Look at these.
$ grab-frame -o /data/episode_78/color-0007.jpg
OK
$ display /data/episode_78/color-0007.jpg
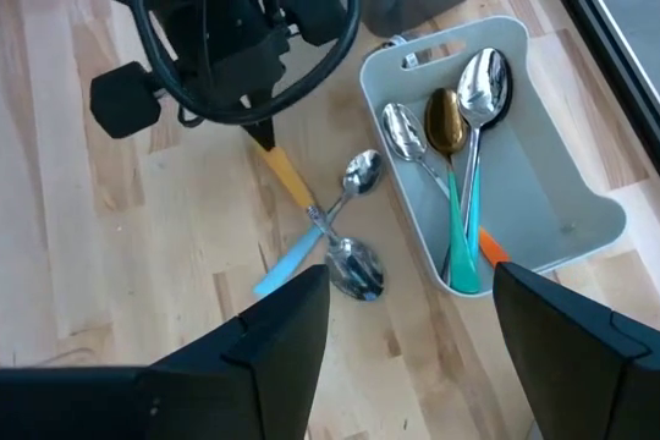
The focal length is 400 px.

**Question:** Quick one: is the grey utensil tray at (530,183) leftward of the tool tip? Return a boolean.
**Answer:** false

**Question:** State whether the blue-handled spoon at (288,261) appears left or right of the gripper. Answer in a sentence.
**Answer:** To line up with the blue-handled spoon at (288,261), the gripper must shift left.

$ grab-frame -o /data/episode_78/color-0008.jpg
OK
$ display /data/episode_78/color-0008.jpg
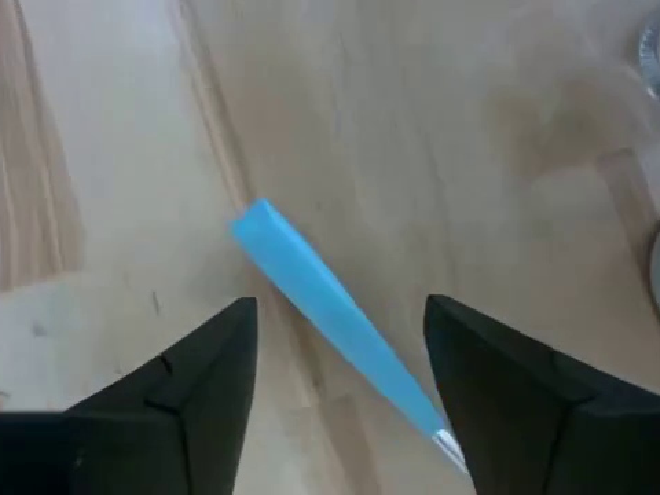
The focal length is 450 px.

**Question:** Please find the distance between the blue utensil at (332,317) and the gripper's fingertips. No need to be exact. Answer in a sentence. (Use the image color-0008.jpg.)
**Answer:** The gap from the gripper tips to the blue utensil at (332,317) is around 3 cm.

